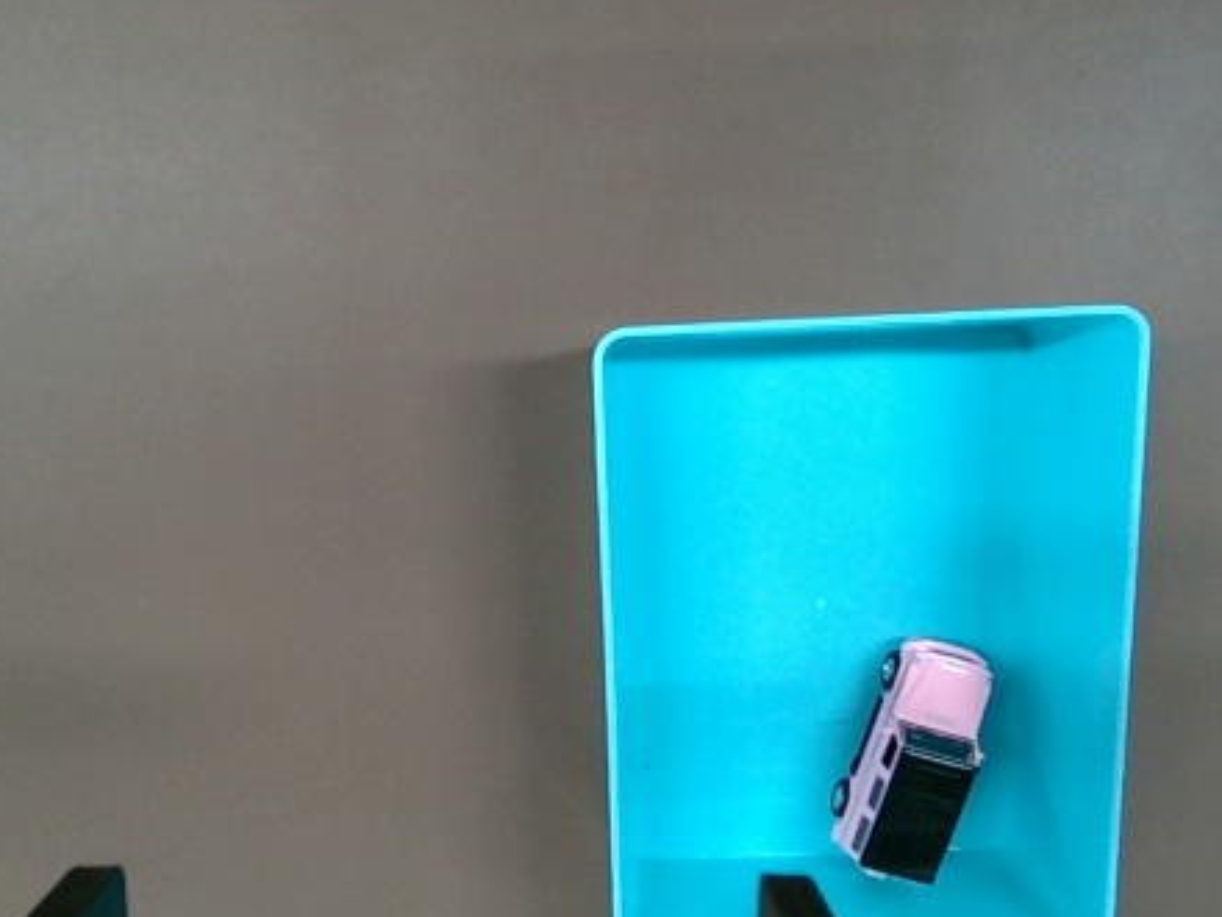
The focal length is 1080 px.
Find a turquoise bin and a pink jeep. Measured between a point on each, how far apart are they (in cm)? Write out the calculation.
Turquoise bin: pixel (829, 487), depth ~ 57.4 cm
Pink jeep: pixel (909, 782), depth ~ 54.8 cm
Difference across the image ~ 15.5 cm
Depth difference = 57.4 - 54.8 = 2.6 cm
Straight-line distance = sqrt(difference across the image**2 + depth difference**2) = sqrt(15.5**2 + 2.6**2) = 15.7 cm
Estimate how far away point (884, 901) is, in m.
0.570
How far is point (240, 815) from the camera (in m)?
0.628
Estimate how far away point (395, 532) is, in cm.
59.0
